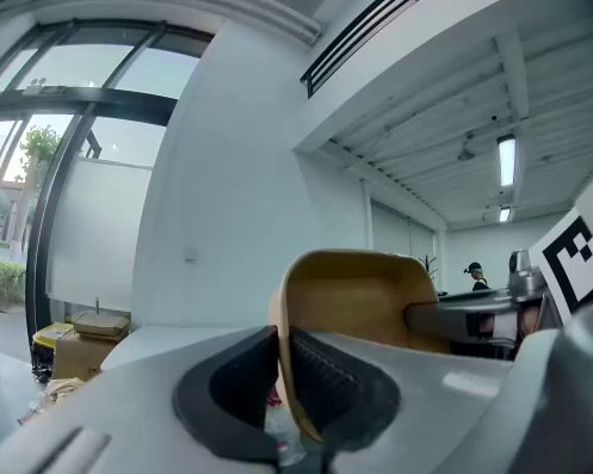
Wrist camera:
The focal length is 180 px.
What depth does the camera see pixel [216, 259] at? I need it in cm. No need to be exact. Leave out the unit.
118
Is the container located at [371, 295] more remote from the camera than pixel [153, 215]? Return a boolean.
False
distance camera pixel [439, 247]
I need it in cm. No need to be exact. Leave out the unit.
408
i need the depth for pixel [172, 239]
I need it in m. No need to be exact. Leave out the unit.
1.02
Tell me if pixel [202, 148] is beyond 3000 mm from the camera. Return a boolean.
False
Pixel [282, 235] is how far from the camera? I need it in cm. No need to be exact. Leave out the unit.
151
